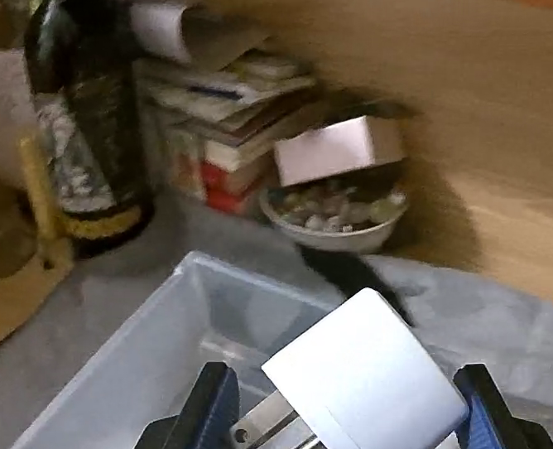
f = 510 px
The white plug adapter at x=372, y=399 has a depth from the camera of 3.9 inches.
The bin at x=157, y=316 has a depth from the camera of 9.7 inches.
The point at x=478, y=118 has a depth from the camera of 13.5 inches.
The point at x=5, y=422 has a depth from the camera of 10.4 inches.
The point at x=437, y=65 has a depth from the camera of 13.5 inches.
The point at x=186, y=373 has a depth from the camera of 11.2 inches.
